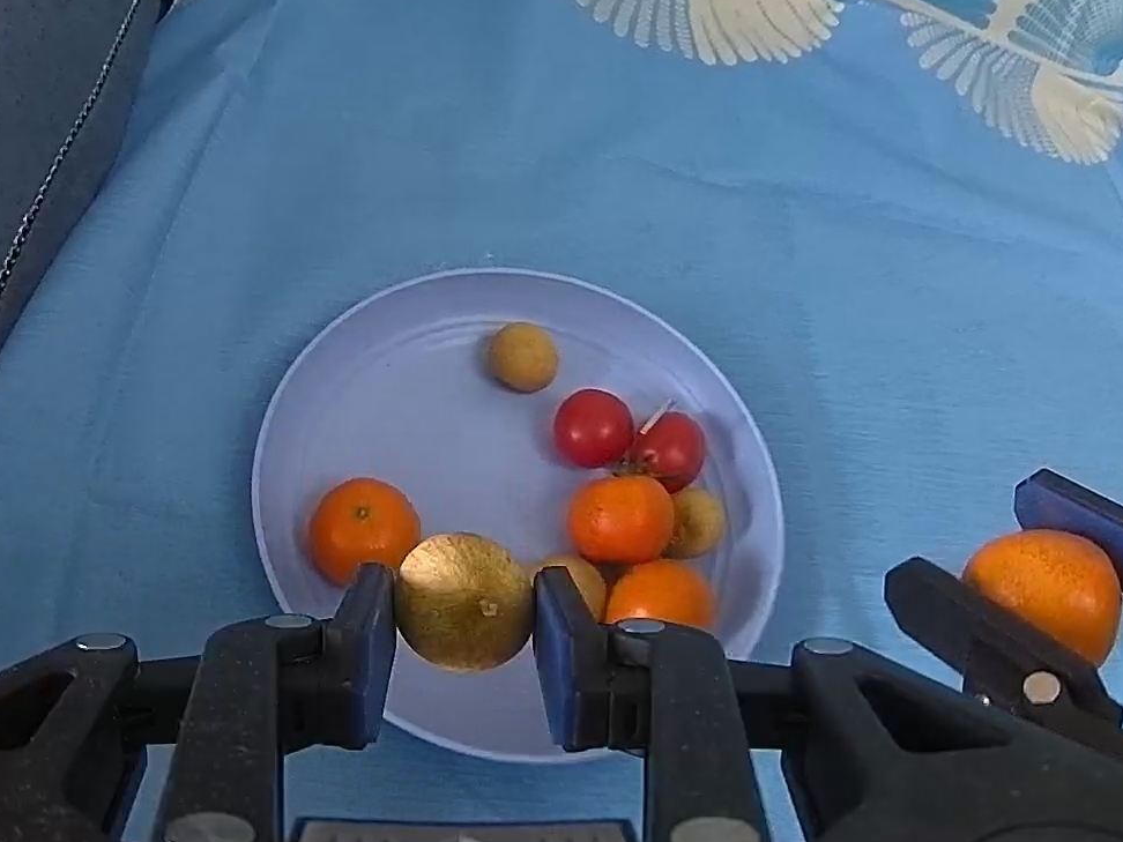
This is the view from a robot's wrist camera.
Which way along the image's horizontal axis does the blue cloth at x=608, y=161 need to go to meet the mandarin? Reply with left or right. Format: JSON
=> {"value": "left"}
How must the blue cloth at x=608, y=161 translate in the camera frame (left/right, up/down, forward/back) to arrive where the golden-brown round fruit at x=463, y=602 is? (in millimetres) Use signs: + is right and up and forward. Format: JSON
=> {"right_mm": -71, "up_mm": -147, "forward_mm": -293}
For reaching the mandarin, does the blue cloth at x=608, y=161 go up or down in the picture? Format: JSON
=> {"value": "down"}
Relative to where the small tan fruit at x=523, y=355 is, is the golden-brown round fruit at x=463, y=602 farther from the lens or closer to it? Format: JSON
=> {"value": "closer"}
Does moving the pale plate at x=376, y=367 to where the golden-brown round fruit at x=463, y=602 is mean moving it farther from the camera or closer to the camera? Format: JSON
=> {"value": "closer"}
